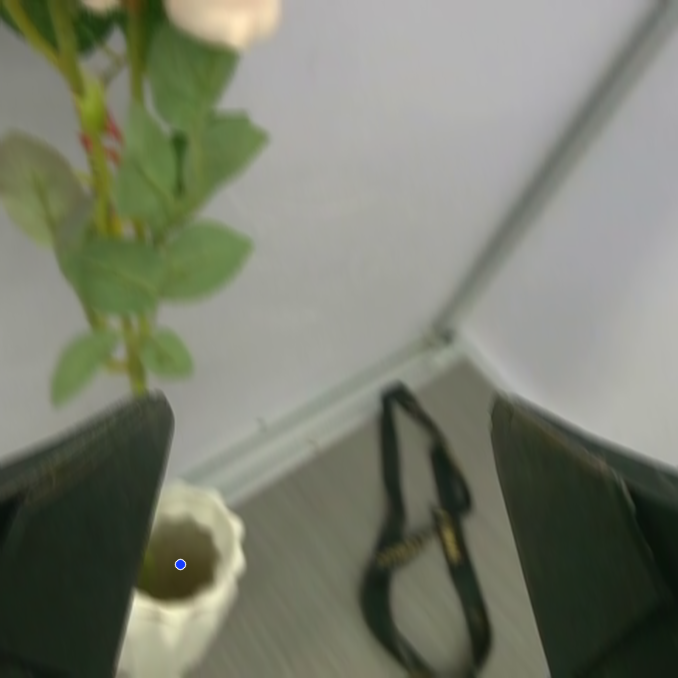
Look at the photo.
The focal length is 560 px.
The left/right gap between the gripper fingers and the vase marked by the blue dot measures 0.091 metres to the left.
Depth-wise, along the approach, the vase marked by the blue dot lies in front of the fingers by 0.026 metres.
